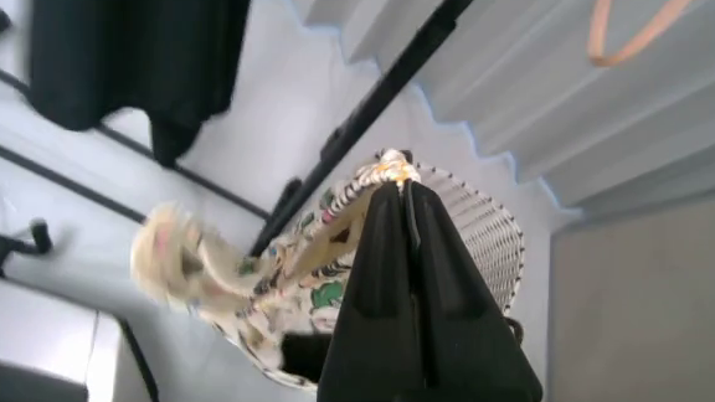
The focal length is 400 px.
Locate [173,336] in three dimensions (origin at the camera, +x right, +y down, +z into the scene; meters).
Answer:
(-0.376, 0.278, 0.829)

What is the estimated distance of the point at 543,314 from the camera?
51.05 inches

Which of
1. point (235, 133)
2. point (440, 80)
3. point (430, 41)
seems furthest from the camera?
point (440, 80)

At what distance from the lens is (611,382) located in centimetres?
106.6

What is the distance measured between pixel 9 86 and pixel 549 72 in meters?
1.303

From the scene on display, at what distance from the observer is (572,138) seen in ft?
4.159

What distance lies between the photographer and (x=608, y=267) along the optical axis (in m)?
1.231

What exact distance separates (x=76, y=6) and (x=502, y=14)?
3.384 ft

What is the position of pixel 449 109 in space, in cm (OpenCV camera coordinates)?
(30.7, -30.3, 133.8)

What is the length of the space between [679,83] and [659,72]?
0.058 metres

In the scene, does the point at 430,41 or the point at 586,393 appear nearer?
the point at 430,41

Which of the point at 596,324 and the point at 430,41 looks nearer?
the point at 430,41

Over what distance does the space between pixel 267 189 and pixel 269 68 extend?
37.6 cm

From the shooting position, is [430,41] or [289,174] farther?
[289,174]

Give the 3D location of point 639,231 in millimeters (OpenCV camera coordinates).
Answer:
(866, 93, 1206)

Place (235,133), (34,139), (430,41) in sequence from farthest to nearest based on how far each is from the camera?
(235,133) → (34,139) → (430,41)

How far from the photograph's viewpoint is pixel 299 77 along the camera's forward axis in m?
1.203

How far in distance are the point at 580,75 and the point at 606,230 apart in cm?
53.6

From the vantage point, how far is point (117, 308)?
31.75 inches

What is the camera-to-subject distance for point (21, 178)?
0.810 m

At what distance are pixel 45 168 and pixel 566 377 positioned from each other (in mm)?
1429

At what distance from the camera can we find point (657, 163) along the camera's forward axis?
3.952 ft

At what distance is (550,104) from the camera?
1.173 metres
